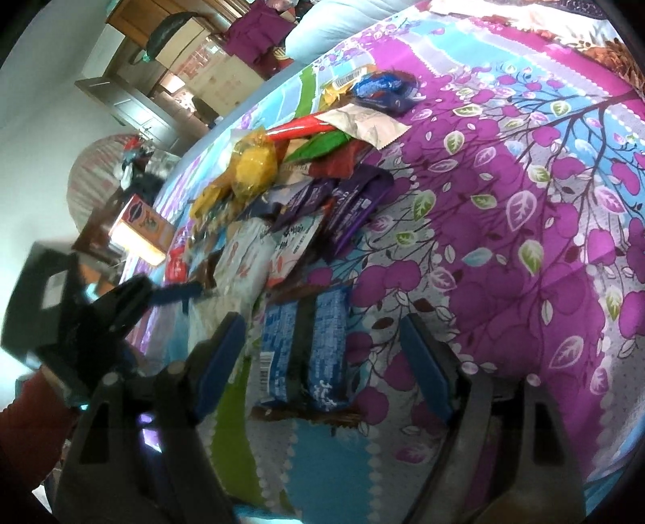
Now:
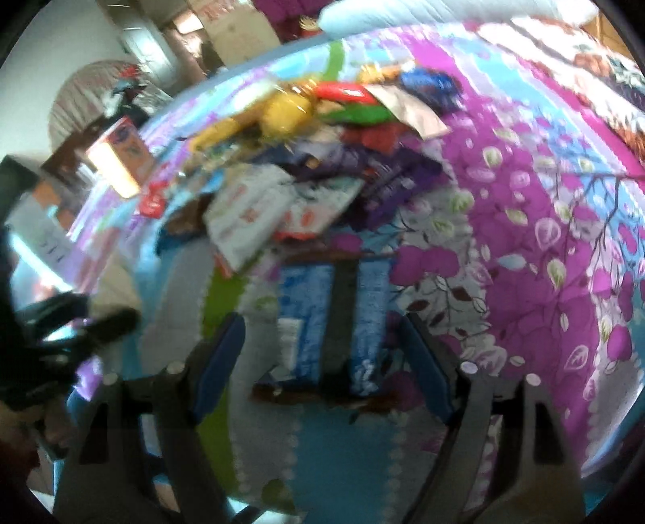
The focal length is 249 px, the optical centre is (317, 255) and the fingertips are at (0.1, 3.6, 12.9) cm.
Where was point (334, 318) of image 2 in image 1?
[296, 347]
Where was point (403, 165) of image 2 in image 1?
[360, 185]
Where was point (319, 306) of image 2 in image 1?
[287, 338]
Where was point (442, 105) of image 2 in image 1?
[393, 106]
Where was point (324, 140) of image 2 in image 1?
[296, 182]
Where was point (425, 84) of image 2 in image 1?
[376, 90]
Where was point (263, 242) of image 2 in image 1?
[259, 290]
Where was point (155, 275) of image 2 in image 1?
[186, 334]
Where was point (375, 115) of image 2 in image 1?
[331, 142]
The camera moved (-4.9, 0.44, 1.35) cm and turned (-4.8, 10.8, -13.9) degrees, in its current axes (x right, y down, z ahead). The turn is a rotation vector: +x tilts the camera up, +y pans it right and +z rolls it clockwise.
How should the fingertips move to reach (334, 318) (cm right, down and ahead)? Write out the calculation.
In image 1: (296, 347)
Lens distortion: small
Corrected for the turn = (296, 347) rotated by (4.8, -10.8, 13.9) degrees = (229, 314)
Shift in x = 229 - 334 = -105 px
Pixels from centre = 229 - 317 = -88 px
Depth = (focal length * move right - pixels from centre * move ahead) / shift = (249 * (-4.9) - (-88) * 1.35) / (-105) = (-1220.1 - (-118.8)) / (-105) = -1101.3 / (-105) = 10.5 cm
Right of the camera = (x - centre x) * depth / focal length = (334 - 317) * 10.5 / 249 = 0.7 cm
Down from the camera = (y - centre y) * depth / focal length = (318 - 255) * 10.5 / 249 = 2.7 cm
Offset = (right, down, depth) - fingertips = (0.7, 2.7, 10.5) - (0.1, 3.6, 12.9) = (0.6, -0.9, -2.4) cm
Between the fingers? maybe
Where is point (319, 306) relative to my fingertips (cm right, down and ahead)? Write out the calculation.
In image 1: (287, 338)
Lens distortion: small
Corrected for the turn = (287, 338) rotated by (4.8, -10.8, 13.9) degrees = (222, 303)
Shift in x = 222 - 319 = -97 px
Pixels from centre = 222 - 317 = -95 px
Depth = (focal length * move right - pixels from centre * move ahead) / shift = (249 * (-4.9) - (-95) * 1.35) / (-97) = (-1220.1 - (-128.25)) / (-97) = -1091.85 / (-97) = 11.3 cm
Right of the camera = (x - centre x) * depth / focal length = (319 - 317) * 11.3 / 249 = 0.1 cm
Down from the camera = (y - centre y) * depth / focal length = (306 - 255) * 11.3 / 249 = 2.3 cm
Offset = (right, down, depth) - fingertips = (0.1, 2.3, 11.3) - (0.1, 3.6, 12.9) = (0.0, -1.3, -1.6) cm
Between the fingers? maybe
